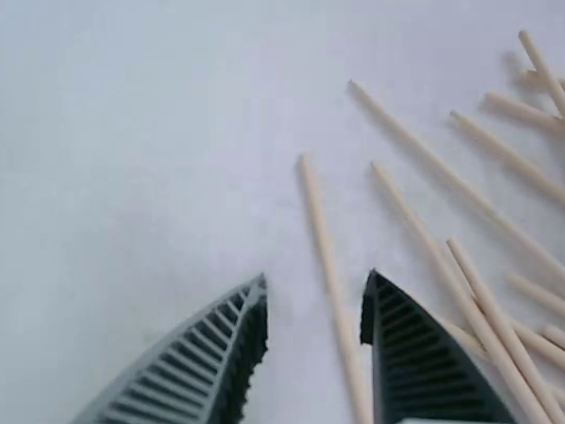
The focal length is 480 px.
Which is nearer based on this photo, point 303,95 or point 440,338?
point 440,338

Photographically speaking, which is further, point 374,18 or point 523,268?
point 374,18

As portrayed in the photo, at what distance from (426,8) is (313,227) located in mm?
116

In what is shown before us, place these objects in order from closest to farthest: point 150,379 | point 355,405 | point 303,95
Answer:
point 150,379 < point 355,405 < point 303,95

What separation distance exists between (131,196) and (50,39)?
0.111 metres

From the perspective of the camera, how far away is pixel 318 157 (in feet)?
0.654

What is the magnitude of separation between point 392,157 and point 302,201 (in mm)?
41

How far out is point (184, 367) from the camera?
0.327 ft

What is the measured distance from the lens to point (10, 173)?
8.83 inches

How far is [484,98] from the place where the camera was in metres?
0.196

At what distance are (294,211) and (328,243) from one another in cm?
1.9

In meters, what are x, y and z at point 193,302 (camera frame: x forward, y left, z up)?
(0.187, 0.035, -0.035)

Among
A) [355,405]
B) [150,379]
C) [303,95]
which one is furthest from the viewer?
[303,95]

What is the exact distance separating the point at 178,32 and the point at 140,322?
5.58 inches

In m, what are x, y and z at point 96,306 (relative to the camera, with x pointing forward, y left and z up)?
(0.194, 0.074, -0.038)

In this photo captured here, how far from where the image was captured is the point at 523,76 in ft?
0.647

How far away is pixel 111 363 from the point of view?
0.185m

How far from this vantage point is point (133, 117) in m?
0.223

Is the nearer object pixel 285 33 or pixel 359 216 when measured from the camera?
pixel 359 216

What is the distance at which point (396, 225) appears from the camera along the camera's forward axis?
183 mm

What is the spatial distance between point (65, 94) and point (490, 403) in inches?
8.91

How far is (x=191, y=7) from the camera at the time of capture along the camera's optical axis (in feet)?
0.796

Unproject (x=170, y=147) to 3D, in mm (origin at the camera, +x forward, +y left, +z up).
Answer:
(214, 50, 29)
